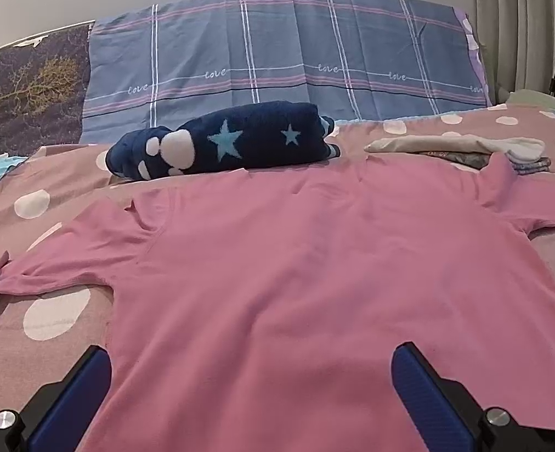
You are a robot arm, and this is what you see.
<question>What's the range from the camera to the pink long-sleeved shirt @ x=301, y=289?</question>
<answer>232 millimeters</answer>
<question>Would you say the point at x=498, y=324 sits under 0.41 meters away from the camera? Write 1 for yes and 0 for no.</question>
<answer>1</answer>
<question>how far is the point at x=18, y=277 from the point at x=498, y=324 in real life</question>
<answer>437 millimeters</answer>
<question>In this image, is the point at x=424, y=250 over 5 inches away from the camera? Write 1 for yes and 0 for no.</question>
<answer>1</answer>
